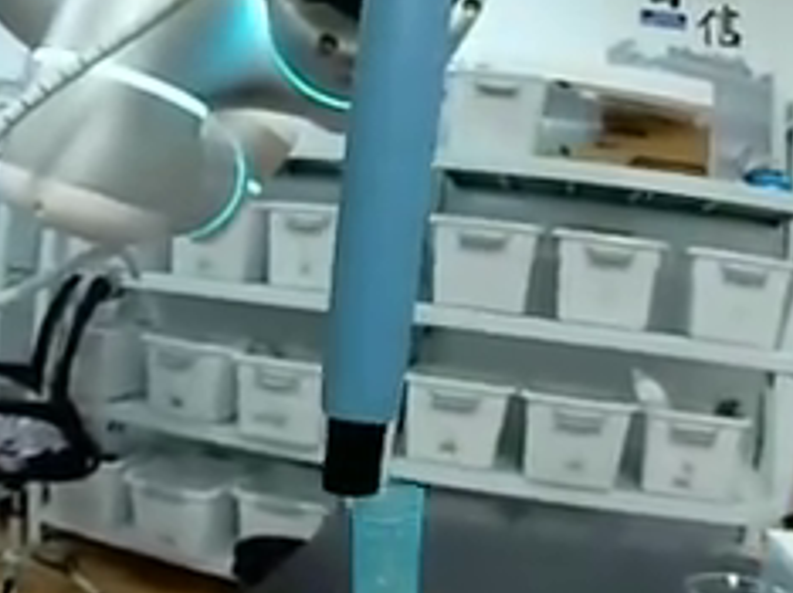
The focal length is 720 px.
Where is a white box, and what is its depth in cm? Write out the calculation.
Location: (486, 259)
Endpoints: (476, 306), (486, 222)
Apparent size = √((486 - 476)² + (306 - 222)²) = 85 px
Real size ≈ 21.9 cm
Distance from the camera = focal length × real size / apparent size = 720 × 21.9 / 85 = 185.5 cm
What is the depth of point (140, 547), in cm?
208.8
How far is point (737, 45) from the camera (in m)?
2.091
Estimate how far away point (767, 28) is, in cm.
206.0
